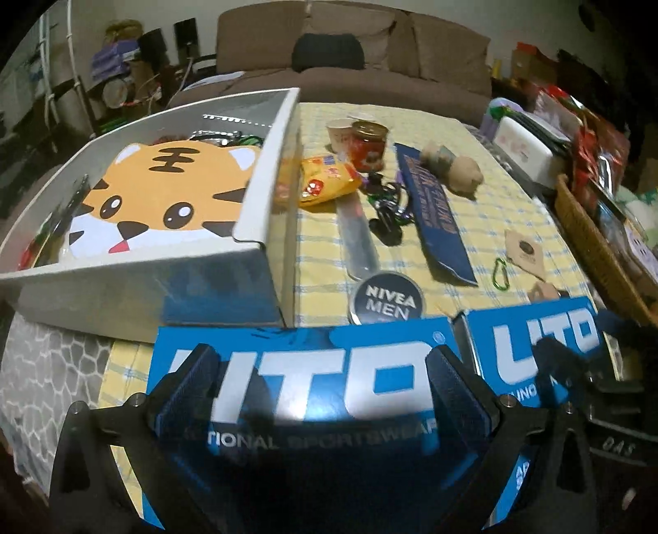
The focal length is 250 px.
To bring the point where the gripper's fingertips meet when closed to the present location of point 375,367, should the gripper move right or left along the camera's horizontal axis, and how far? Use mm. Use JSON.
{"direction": "right", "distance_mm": 24}

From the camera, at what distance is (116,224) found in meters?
0.12

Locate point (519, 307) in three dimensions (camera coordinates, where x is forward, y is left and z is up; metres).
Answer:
(0.128, -0.127, -0.023)

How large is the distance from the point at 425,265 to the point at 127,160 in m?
0.27

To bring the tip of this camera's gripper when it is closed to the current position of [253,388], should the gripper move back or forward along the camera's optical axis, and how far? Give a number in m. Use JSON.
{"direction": "back", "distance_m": 0.028}

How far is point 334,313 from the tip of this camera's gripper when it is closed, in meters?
0.06

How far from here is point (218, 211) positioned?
0.429 ft

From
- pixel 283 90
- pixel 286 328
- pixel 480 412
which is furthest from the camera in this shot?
pixel 283 90

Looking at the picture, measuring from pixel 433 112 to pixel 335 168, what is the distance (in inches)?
38.96

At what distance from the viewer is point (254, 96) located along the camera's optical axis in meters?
0.28

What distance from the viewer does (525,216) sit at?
0.28 meters

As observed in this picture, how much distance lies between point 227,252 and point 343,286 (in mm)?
132

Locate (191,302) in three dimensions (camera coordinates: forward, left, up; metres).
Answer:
(0.109, 0.063, -0.014)

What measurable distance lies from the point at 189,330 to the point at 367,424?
3.98 inches

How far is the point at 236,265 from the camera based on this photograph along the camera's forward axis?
0.09 m

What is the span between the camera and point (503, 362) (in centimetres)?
10.6

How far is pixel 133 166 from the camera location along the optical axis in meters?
0.13

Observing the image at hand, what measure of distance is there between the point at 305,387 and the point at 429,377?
0.183ft

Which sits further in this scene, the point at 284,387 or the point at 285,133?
the point at 285,133

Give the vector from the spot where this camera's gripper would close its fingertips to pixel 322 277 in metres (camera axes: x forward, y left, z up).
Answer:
(0.080, 0.000, 0.031)

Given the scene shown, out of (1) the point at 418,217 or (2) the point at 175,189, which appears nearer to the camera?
(2) the point at 175,189

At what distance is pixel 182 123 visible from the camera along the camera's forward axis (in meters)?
0.29

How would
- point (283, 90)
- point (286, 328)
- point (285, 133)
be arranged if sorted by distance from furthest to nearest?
point (283, 90) > point (285, 133) > point (286, 328)

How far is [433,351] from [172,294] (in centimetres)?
12.0

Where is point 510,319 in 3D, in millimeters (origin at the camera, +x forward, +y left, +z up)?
(123, -115, -29)

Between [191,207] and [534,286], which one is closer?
[191,207]

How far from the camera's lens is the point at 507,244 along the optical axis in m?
0.24
